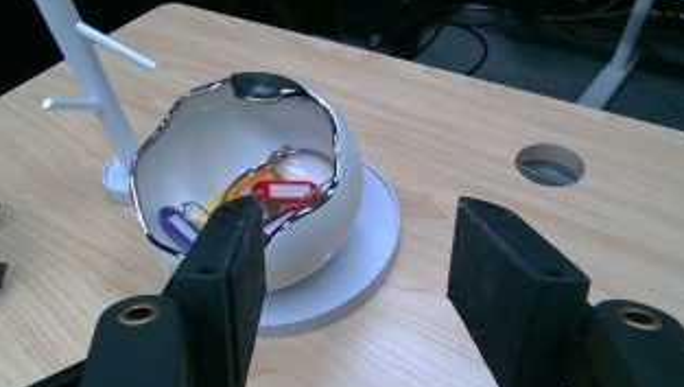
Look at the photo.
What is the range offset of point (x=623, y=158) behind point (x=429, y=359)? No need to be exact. 102 millimetres
